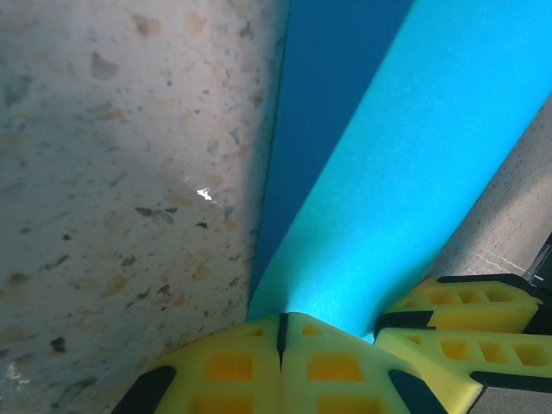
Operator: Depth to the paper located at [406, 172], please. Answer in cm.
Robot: ~9.7 cm
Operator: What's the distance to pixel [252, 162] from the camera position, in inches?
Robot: ~2.4 in
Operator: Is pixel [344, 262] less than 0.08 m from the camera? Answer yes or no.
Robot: No
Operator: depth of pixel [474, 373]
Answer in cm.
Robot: ~11.0 cm
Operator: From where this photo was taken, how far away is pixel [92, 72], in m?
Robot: ~0.039 m
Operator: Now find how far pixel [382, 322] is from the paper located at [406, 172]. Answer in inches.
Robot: ~3.0 in
